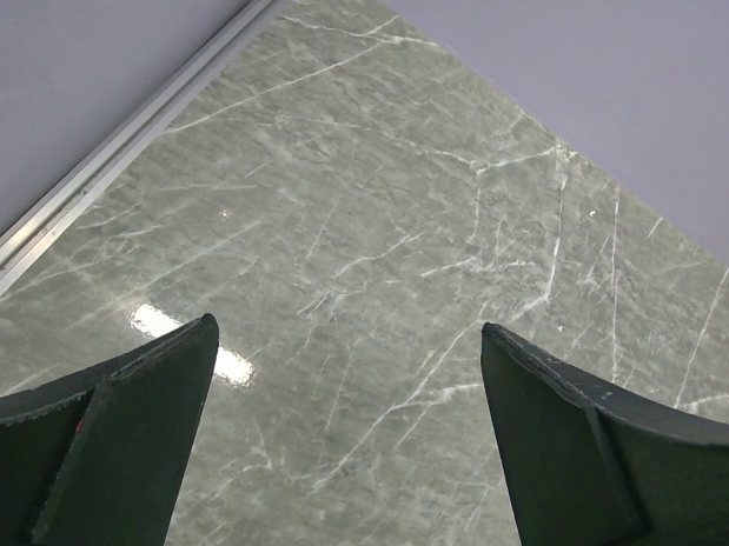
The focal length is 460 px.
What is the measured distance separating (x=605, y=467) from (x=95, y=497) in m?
0.089

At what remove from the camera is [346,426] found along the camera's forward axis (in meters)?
0.437

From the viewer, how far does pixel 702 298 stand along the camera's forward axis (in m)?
0.695

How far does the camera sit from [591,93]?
62.1 cm

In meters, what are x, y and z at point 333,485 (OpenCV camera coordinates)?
(-0.028, 0.193, 0.415)

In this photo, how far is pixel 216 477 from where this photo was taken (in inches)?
15.09

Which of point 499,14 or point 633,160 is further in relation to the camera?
point 633,160

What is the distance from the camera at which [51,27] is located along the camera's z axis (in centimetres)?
32.5

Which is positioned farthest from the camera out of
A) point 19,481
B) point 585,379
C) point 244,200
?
point 244,200

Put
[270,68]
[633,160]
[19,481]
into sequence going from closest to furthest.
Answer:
[19,481], [270,68], [633,160]

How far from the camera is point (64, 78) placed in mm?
364

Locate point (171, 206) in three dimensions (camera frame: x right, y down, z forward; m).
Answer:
(-0.187, -0.064, 0.445)

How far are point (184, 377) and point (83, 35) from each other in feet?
1.179

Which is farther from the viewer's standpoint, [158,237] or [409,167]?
[409,167]

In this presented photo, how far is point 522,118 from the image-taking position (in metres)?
0.676

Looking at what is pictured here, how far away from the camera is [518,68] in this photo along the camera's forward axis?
639mm

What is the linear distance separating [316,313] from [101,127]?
278 mm

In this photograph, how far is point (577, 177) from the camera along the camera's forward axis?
67.8 centimetres

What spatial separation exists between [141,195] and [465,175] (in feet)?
1.253

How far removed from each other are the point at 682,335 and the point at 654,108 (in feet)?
1.047

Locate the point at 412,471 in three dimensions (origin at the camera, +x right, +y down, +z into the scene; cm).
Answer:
(4.7, 19.3, 44.6)

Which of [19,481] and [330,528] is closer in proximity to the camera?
[19,481]

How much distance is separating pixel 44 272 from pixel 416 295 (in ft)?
1.155
